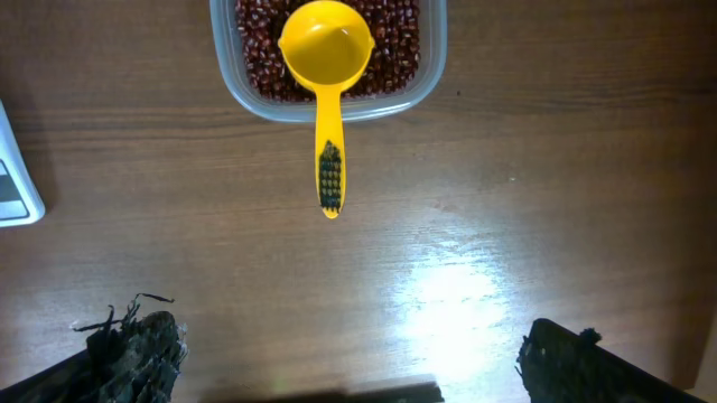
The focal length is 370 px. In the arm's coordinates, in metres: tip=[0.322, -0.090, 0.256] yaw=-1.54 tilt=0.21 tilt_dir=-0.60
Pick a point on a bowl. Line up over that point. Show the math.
Bowl: pixel (374, 106)
Spot straight below the gripper: (327, 189)
Gap right in the image ≈ 0.037 m
Gap up in the image ≈ 0.056 m
Image right, in the arm's axes = (cos(yaw), sin(yaw)) = (cos(-1.54), sin(-1.54)) = (0.031, -1.000)
Image up, in the arm's axes = (-sin(yaw), cos(yaw)) = (1.000, 0.031)
Move = gap right × image right + gap up × image up = 0.037 × (0.031, -1.000) + 0.056 × (1.000, 0.031) = (0.057, -0.035) m
Target = tip + move = (0.322, -0.090) + (0.057, -0.035) = (0.379, -0.125) m
Length of the move = √(0.057² + (-0.035)²) = 0.067 m
Already lined up (within 0.02 m)? 0.067 ≥ 0.02, so no
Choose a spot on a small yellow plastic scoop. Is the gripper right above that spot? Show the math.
Small yellow plastic scoop: pixel (327, 40)
Spot straight below the gripper: (327, 189)
Gap right in the image ≈ 0.004 m
Gap up in the image ≈ 0.104 m
Image right, in the arm's axes = (cos(yaw), sin(yaw)) = (cos(-1.54), sin(-1.54)) = (0.031, -1.000)
Image up, in the arm's axes = (-sin(yaw), cos(yaw)) = (1.000, 0.031)
Move = gap right × image right + gap up × image up = 0.004 × (0.031, -1.000) + 0.104 × (1.000, 0.031) = (0.104, -0.001) m
Target = tip + move = (0.322, -0.090) + (0.104, -0.001) = (0.426, -0.091) m
Length of the move = √(0.104² + (-0.001)²) = 0.104 m
Lined up (within 0.02 m)? 0.104 ≥ 0.02, so no
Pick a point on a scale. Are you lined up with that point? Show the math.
Scale: pixel (20, 202)
Spot straight below the gripper: (327, 189)
Gap right in the image ≈ -0.264 m
Gap up in the image ≈ -0.024 m
Image right, in the arm's axes = (cos(yaw), sin(yaw)) = (cos(-1.54), sin(-1.54)) = (0.031, -1.000)
Image up, in the arm's axes = (-sin(yaw), cos(yaw)) = (1.000, 0.031)
Move = gap right × image right + gap up × image up = -0.264 × (0.031, -1.000) + (-0.024) × (1.000, 0.031) = (-0.032, 0.263) m
Target = tip + move = (0.322, -0.090) + (-0.032, 0.263) = (0.290, 0.173) m
Length of the move = √((-0.032)² + 0.263²) = 0.265 m
Lined up (within 0.02 m)? 0.265 ≥ 0.02, so no
